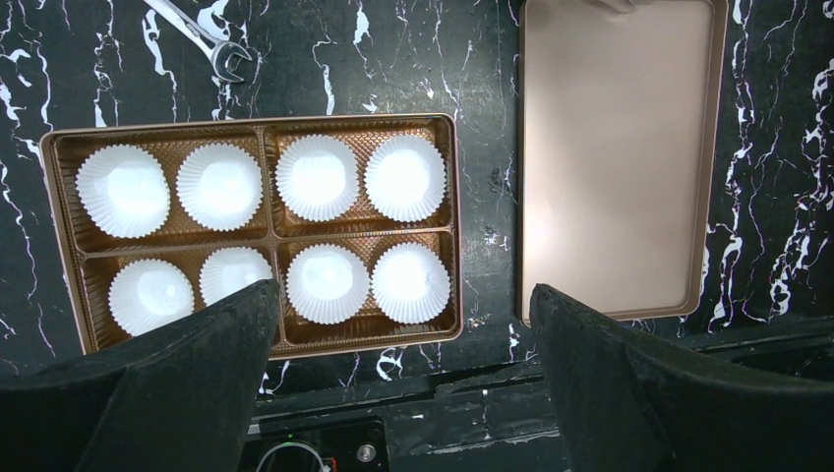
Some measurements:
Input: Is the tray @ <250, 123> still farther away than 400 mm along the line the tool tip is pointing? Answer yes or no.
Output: no
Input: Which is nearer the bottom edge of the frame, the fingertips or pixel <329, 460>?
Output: Pixel <329, 460> is nearer the bottom of the frame than the fingertips.
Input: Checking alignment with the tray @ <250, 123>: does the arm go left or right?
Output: Left, no doubt.
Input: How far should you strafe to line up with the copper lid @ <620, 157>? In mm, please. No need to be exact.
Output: 216 mm to the right, approximately.
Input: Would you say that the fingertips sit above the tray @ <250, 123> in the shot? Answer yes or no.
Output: No.
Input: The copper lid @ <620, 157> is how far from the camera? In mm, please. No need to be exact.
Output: 429 mm or so.
